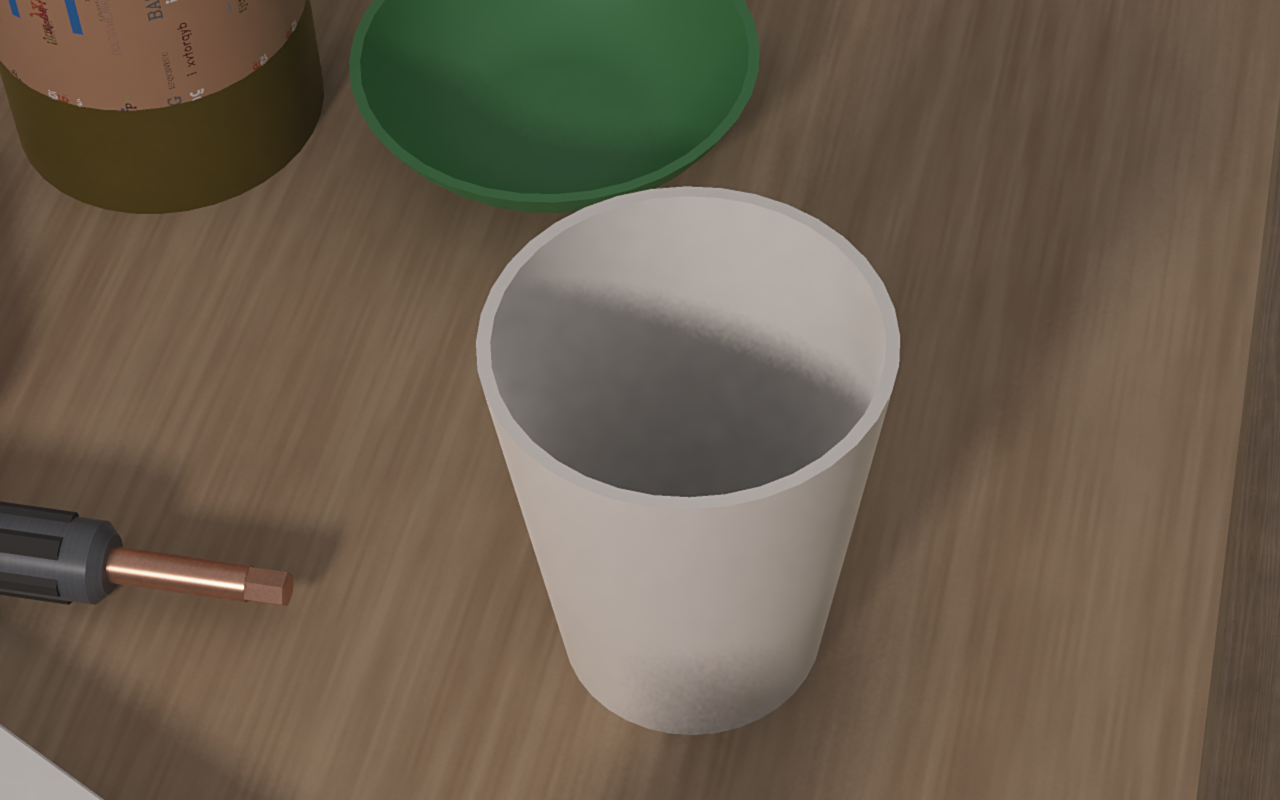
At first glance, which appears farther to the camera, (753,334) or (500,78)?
(500,78)

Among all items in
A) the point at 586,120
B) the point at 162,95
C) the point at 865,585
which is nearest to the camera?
the point at 865,585

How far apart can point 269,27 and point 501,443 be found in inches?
7.67

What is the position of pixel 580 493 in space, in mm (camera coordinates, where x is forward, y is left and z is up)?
(522, 12, -19)

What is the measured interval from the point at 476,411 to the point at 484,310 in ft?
0.399

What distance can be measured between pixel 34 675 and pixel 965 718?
22.2cm

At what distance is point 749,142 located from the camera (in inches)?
28.69

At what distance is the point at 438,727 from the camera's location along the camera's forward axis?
1.997ft

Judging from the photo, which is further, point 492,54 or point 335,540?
point 492,54

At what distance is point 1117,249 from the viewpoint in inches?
27.54

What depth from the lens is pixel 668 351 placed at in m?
0.601

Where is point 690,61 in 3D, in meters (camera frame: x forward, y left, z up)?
(0.735, -0.014, 0.096)

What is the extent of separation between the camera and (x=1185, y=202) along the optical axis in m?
0.710

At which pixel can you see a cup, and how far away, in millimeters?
(689, 403), 613 millimeters

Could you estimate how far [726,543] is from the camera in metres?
0.529

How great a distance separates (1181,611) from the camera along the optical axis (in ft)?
2.048

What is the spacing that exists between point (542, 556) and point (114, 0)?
0.642ft

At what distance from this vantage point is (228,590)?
0.619 metres
